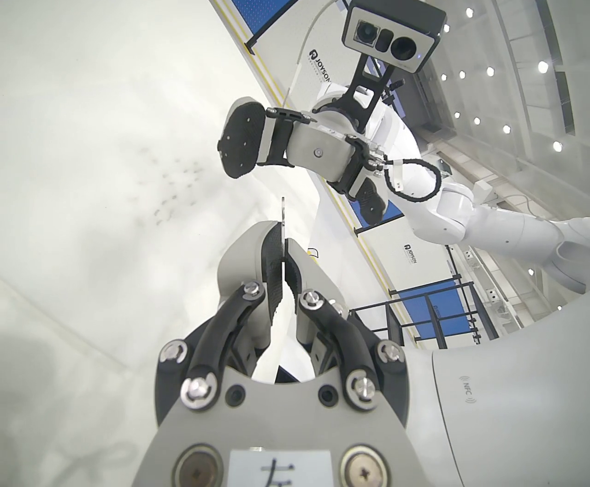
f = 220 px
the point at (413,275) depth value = 12.3 ft
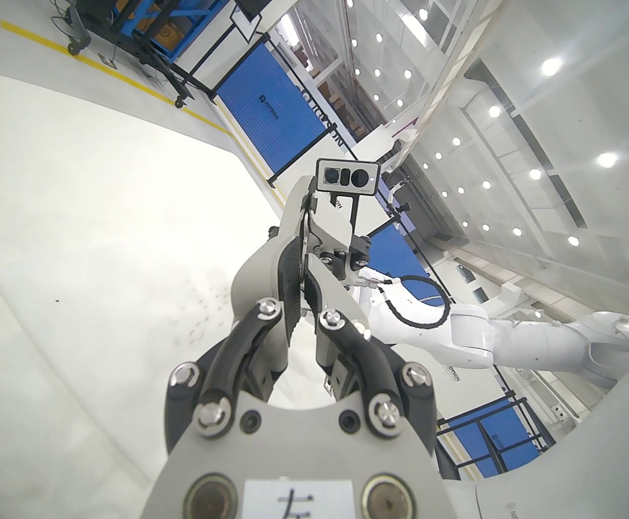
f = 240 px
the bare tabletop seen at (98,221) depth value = 0.8 ft
